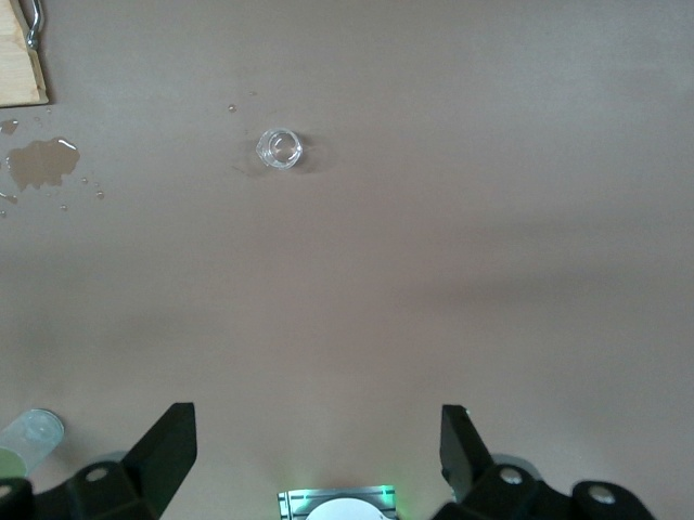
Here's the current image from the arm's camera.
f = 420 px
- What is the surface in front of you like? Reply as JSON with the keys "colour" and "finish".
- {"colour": "greyish beige", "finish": "smooth"}
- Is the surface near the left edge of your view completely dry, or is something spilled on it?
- Wet, with spilled liquid
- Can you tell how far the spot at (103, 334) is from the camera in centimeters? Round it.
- 62 centimetres
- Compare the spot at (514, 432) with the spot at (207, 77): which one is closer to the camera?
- The spot at (207, 77)
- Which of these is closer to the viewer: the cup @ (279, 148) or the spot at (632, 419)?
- The cup @ (279, 148)
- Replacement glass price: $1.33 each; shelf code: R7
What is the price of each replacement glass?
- Each replacement glass costs $1.33.
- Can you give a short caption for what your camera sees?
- Small clear glass near a spill
